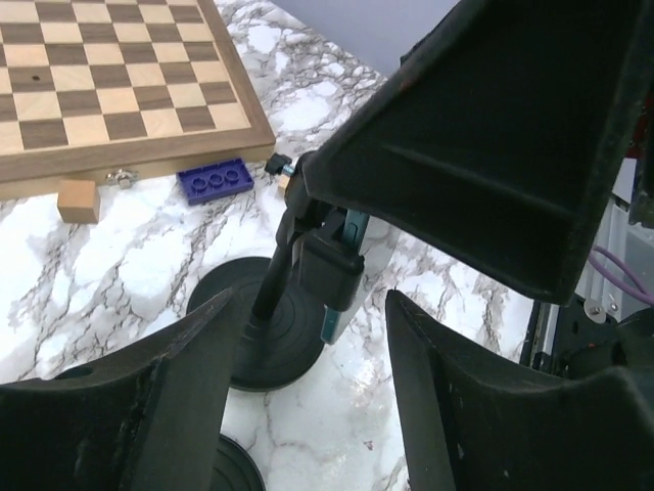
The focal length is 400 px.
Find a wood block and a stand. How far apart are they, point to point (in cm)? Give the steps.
Wood block: pixel (78, 202), depth ≈ 30.5 cm
Stand: pixel (269, 352), depth ≈ 30.5 cm
Difference across the image ≈ 18.7 cm
Depth difference = 30.5 - 30.5 = 0.0 cm
Distance = √(difference across the image² + depth difference²) = √(18.7² + 0.0²) = 18.7 cm
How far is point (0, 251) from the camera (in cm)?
29.6
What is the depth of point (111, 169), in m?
0.332
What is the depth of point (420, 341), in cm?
9.5
